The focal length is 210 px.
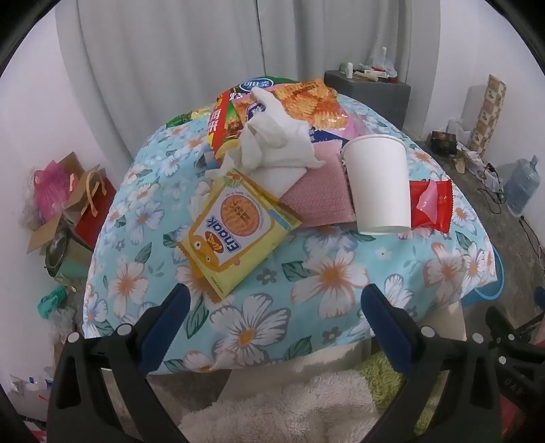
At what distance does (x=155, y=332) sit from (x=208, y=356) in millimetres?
103

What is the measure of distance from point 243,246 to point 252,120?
6.00 inches

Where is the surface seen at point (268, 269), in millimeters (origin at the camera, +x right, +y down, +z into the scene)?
(-4, 37, 190)

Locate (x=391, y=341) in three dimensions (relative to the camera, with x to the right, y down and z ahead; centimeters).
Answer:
(4.9, 4.7, 6.7)

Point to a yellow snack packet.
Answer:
[232, 235]

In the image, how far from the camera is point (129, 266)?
204 millimetres

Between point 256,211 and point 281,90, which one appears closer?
point 256,211

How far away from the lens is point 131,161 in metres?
1.059

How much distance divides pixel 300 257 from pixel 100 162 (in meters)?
1.219

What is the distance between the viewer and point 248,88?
286mm

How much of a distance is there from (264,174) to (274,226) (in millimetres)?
61

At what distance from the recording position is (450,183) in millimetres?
174

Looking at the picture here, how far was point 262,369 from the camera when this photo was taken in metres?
0.178

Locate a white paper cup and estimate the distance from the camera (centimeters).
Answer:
(378, 184), 16.0 centimeters

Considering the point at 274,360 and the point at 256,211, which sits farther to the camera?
the point at 256,211

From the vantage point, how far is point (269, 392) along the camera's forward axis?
14.1 centimetres

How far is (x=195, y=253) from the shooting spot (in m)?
0.195

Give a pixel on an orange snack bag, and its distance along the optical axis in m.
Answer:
(312, 101), 0.250 m

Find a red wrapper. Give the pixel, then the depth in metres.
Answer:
(431,204), 0.178 metres

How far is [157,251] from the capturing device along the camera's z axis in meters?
0.212

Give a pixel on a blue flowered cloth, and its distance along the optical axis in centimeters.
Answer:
(327, 273), 17.6 centimeters

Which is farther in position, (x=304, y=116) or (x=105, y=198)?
(x=105, y=198)
